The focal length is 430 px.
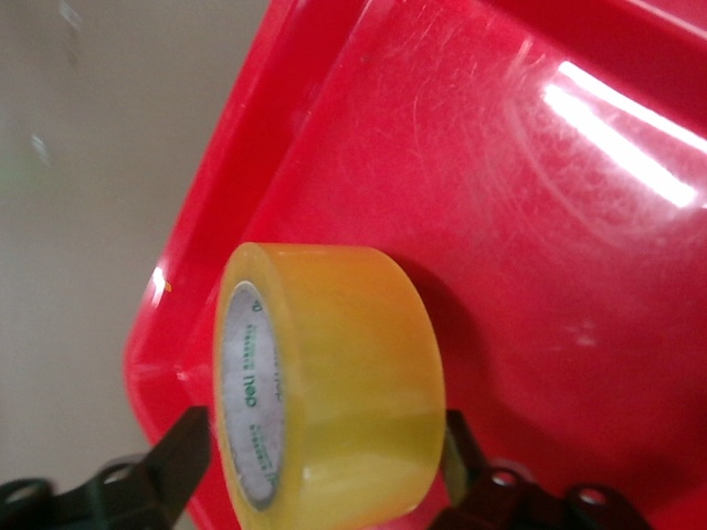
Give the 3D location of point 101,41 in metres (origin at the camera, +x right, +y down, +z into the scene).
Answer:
(-0.197, -0.174, 0.327)

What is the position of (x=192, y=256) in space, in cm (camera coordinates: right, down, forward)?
(-9.4, -0.6, 24.7)

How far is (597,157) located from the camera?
0.469 ft

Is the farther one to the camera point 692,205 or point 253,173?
point 253,173

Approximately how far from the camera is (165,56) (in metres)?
0.282

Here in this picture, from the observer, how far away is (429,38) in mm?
174

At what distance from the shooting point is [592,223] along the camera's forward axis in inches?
5.74

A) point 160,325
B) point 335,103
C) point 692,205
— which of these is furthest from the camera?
point 160,325

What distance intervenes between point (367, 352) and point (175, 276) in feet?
0.560

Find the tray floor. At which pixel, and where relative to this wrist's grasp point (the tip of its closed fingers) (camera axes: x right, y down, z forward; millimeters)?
[530, 221], offset (75, -77, -7)

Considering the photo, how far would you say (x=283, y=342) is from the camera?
0.119m

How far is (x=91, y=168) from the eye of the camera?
13.94 inches

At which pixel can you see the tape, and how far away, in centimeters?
[344, 388], 11.5 centimeters

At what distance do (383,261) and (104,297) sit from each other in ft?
1.008

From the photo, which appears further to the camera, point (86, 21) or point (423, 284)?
point (86, 21)

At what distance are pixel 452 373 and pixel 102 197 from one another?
1.038 feet

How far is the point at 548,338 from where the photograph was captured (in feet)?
0.516

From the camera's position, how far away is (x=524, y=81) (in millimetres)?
154

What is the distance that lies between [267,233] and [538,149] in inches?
5.72
